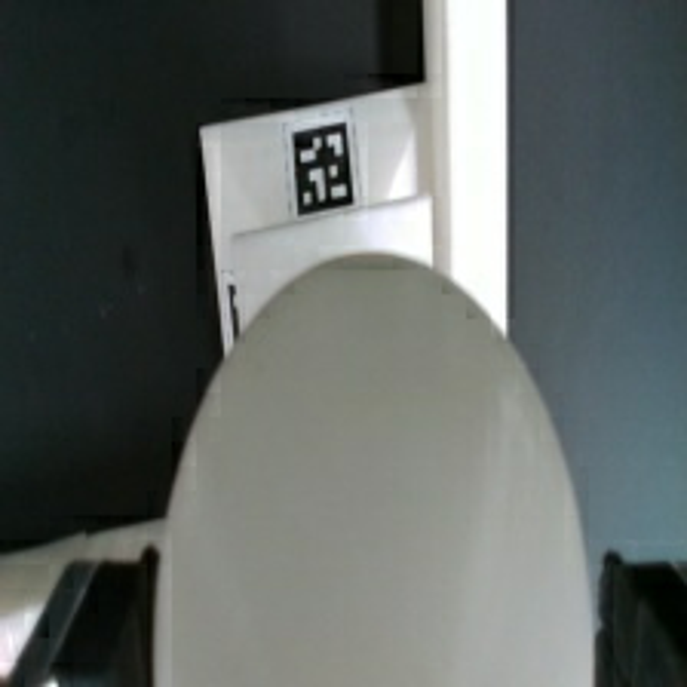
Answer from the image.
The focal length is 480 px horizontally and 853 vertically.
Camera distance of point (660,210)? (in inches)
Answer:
8.2
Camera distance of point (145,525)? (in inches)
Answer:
7.7
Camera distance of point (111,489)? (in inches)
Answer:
7.9
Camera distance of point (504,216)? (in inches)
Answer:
6.7
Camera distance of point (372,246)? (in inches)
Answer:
5.3
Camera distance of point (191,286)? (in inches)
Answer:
7.6
